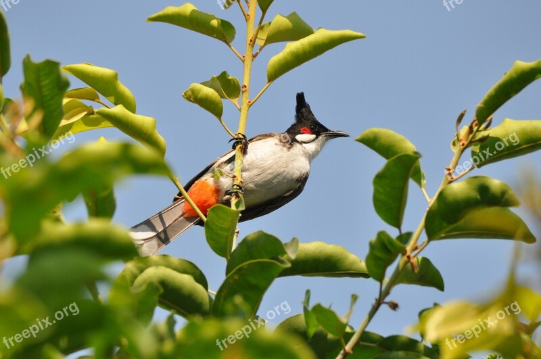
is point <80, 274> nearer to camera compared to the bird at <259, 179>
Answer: yes
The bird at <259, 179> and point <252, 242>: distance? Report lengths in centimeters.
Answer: about 31.8 centimeters
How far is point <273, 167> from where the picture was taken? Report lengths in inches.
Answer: about 26.9 inches
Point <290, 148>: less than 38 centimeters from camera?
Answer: no
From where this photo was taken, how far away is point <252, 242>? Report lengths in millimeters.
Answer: about 363 millimeters
